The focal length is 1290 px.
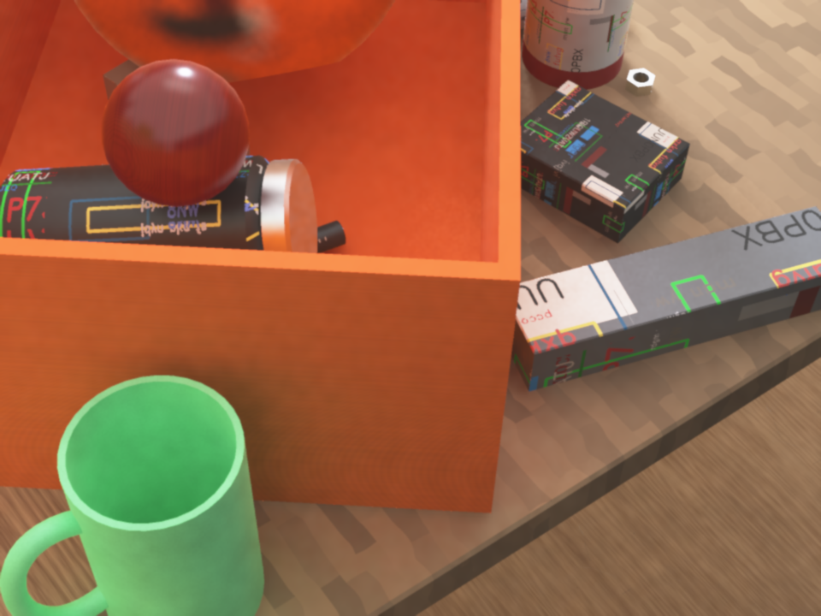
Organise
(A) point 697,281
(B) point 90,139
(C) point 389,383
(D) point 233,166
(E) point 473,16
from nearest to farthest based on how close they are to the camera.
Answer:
(C) point 389,383
(D) point 233,166
(A) point 697,281
(B) point 90,139
(E) point 473,16

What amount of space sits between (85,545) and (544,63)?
439mm

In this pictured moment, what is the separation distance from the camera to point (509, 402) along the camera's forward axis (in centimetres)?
66.3

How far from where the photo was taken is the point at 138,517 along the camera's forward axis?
0.594m

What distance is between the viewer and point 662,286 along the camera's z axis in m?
0.672

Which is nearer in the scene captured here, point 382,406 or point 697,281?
point 382,406

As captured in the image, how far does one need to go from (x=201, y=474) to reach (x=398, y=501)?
0.097m

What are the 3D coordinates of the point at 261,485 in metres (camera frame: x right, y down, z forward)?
(-0.071, 0.084, 0.612)

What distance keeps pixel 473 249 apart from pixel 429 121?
108mm

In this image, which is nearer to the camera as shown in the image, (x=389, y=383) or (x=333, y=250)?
(x=389, y=383)

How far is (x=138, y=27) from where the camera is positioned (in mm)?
659

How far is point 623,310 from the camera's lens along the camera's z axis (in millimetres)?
660

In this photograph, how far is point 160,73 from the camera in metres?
0.569

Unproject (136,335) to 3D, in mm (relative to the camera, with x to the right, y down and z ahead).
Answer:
(-112, 11, 528)

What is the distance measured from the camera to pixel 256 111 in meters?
0.795

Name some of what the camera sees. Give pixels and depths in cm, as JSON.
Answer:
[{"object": "nut", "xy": [643, 84], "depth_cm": 81.1}, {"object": "box", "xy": [597, 160], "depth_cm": 73.5}]

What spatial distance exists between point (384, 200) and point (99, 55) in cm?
22.3

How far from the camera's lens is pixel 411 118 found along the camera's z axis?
793 millimetres
